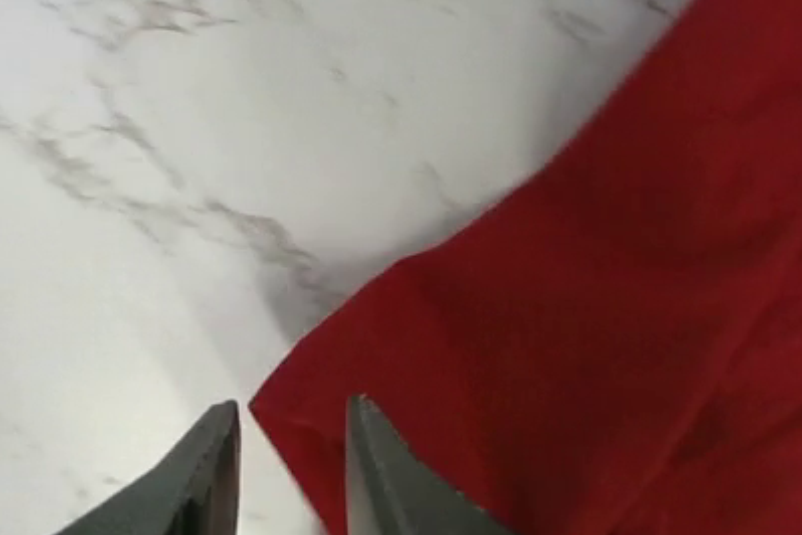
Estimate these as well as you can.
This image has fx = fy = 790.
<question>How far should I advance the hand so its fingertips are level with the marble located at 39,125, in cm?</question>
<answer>10.0 centimeters</answer>
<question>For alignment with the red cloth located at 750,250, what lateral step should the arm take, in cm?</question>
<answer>right: 11.0 centimeters</answer>
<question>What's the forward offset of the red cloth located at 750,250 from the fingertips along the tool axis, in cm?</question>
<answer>5.1 centimeters</answer>
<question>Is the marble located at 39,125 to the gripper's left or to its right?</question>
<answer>left</answer>
